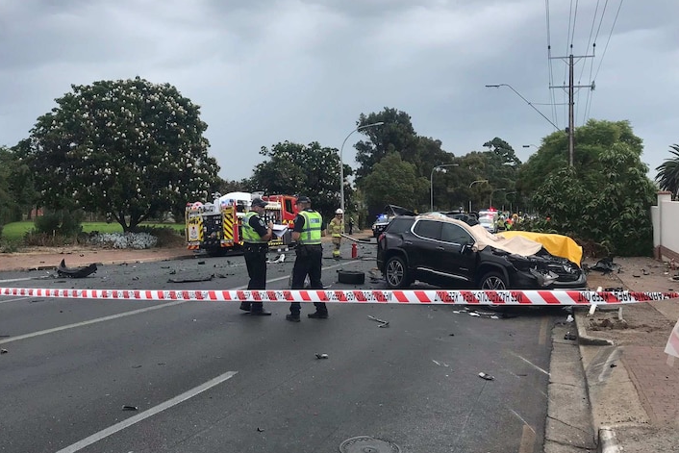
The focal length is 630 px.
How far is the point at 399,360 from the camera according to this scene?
25.2 ft

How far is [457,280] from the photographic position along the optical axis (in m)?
12.6

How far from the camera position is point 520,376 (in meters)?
7.15

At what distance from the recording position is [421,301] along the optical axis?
7.15 metres

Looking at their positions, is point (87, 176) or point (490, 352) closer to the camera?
point (490, 352)

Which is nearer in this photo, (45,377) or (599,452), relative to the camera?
(599,452)

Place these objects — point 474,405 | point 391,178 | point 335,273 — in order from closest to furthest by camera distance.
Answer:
point 474,405, point 335,273, point 391,178

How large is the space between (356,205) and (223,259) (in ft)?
117

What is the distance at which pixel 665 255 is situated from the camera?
832 inches

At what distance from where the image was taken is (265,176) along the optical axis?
51.2 m

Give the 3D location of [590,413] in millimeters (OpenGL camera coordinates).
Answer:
(2285, -1696, -5865)

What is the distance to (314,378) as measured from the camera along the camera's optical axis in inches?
266

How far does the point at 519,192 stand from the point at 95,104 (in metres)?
49.4

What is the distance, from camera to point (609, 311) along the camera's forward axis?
10788 mm

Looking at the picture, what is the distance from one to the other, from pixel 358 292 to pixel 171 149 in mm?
26571

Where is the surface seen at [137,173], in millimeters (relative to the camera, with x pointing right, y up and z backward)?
(-9803, 2563, -30414)

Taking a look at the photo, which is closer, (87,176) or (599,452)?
(599,452)

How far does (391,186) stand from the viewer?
208 ft

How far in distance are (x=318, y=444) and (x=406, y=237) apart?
29.4 ft

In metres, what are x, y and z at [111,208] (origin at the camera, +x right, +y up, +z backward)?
(-11.27, 0.90, -30.96)

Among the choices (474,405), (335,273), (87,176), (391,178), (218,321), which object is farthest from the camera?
(391,178)

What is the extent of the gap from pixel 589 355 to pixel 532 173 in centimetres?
5301

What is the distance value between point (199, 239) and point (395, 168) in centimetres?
4013
